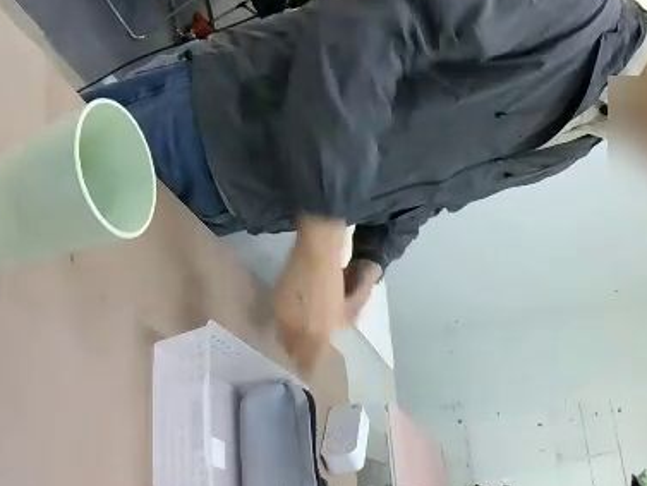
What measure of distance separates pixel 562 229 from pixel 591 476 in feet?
4.790

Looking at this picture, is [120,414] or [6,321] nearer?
[6,321]

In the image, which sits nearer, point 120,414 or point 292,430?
point 120,414

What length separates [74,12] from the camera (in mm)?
2037

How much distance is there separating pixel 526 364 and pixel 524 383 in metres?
0.124

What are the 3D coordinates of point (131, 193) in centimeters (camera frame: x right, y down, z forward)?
(-13.1, -3.6, 40.9)

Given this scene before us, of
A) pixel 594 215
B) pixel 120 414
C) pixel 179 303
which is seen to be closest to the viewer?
pixel 120 414

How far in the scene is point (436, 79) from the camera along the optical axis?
0.722 metres

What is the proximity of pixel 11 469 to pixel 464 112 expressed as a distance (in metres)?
0.617

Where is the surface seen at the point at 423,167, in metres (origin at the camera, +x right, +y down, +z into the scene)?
(0.127, -0.100, 0.798)

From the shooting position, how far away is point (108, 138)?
0.404m

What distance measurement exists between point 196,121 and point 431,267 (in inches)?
117.48

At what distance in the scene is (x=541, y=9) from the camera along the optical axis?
666 millimetres

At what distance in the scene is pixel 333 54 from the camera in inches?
25.21

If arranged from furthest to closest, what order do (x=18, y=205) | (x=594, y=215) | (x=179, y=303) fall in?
(x=594, y=215) → (x=179, y=303) → (x=18, y=205)

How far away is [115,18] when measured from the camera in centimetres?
230.5

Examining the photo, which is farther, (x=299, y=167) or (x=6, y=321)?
(x=299, y=167)

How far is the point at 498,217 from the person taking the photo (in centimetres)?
326.5

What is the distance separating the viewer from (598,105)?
78.1 cm

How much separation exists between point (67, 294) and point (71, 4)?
1.869 m

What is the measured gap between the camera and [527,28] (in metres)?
0.672

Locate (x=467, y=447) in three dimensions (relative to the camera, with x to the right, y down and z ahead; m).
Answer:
(0.836, 1.200, 3.433)

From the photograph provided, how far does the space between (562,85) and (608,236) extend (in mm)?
2885
